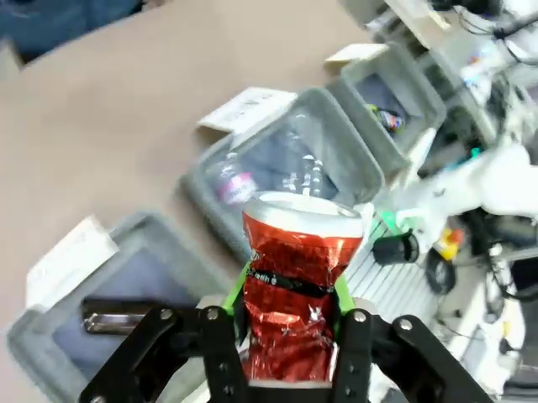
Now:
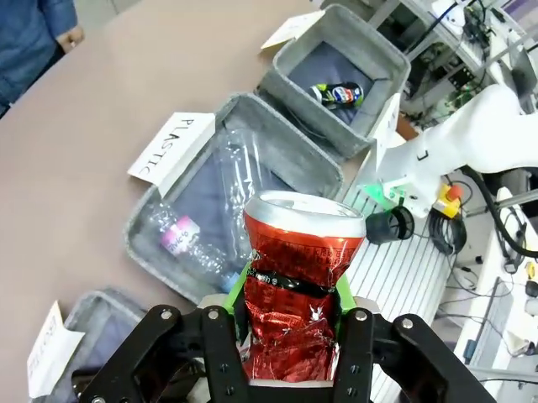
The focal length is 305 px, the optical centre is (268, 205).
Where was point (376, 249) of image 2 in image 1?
[379, 269]
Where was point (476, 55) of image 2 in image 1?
[492, 125]
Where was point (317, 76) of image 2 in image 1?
[369, 98]
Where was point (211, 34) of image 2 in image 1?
[289, 36]
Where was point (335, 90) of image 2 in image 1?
[383, 113]
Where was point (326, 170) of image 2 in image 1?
[368, 174]
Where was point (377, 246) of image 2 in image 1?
[381, 266]
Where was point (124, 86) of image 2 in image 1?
[208, 52]
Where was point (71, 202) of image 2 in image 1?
[133, 132]
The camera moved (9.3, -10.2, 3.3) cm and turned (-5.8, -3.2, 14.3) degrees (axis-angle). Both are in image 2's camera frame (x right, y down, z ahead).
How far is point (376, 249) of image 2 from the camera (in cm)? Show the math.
Same point in image 1: (379, 269)
Lens distortion: too large to triangulate
Estimated depth ≈ 72.9 cm
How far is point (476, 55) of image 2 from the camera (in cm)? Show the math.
Same point in image 1: (492, 125)
Lens distortion: too large to triangulate
Estimated depth ≈ 125.6 cm
